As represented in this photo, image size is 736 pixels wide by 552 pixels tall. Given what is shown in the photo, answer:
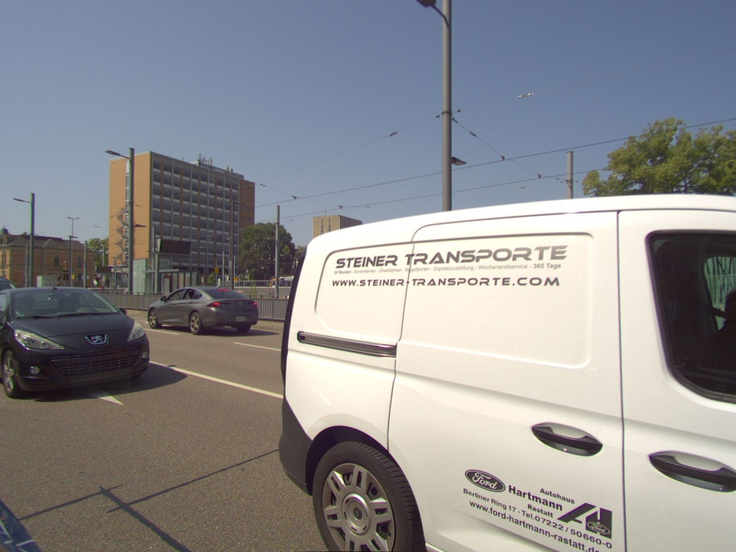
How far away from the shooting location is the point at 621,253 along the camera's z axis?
5.31ft

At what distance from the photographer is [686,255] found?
60.2 inches

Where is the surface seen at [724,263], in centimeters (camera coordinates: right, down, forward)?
(106, -4, 141)

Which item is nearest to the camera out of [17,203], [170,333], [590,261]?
[590,261]

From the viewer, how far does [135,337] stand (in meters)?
6.44

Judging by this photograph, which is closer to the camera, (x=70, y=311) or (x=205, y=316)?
(x=70, y=311)

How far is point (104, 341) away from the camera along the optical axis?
6.05m

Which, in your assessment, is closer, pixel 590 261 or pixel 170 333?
pixel 590 261

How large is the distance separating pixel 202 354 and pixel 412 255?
27.9 feet

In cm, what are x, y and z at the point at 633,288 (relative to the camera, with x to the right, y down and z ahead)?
(90, 4, 159)

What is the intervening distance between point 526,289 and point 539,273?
142 mm

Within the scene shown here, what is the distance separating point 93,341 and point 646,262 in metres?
6.34

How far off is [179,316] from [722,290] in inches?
559

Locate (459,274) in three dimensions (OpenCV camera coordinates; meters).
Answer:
(0.40, -0.01, 2.05)

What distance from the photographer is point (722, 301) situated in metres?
1.41

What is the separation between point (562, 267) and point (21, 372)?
619cm

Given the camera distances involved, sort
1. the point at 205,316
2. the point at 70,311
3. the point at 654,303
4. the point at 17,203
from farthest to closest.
the point at 17,203 → the point at 205,316 → the point at 70,311 → the point at 654,303

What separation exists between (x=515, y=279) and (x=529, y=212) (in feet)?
1.01

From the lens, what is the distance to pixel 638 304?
4.88 feet

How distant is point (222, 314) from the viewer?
1259 centimetres

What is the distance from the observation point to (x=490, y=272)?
1869 mm

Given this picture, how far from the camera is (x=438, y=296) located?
6.43ft

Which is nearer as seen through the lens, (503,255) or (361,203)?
(503,255)
